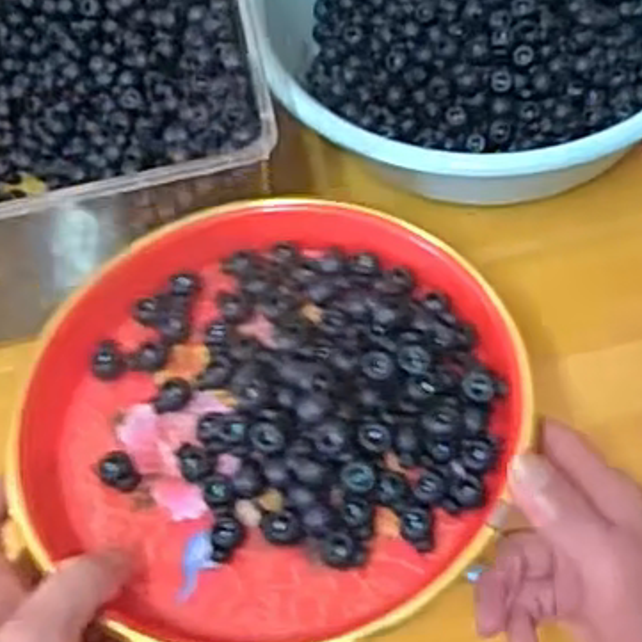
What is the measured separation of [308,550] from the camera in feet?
1.48

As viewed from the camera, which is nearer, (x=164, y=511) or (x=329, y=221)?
(x=164, y=511)

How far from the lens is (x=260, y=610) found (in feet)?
1.45

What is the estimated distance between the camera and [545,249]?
67.3 centimetres

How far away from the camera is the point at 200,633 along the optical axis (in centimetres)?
44.0

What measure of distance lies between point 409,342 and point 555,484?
0.09 metres

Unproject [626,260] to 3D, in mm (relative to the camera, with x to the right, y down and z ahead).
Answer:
(187, -37, 659)

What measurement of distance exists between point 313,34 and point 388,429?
0.37 meters

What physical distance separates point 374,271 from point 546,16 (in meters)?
0.26

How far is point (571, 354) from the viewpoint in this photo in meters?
0.64

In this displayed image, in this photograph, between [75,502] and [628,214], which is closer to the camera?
[75,502]

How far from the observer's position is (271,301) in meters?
0.52

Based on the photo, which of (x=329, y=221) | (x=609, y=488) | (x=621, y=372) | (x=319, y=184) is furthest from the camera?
(x=319, y=184)

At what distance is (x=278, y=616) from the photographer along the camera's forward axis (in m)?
0.44

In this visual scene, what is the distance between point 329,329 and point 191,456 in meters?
0.08

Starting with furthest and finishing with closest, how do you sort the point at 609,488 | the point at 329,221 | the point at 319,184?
the point at 319,184 → the point at 329,221 → the point at 609,488

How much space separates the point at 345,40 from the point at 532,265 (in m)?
0.20

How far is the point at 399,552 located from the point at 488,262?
0.27 metres

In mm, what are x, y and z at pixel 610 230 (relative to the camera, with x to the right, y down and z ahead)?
(180, -56, 672)

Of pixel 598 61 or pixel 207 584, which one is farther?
pixel 598 61

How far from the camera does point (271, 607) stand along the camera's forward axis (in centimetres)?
44.3

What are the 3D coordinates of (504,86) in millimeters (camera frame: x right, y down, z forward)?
(112, -143, 669)

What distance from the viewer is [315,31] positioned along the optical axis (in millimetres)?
747
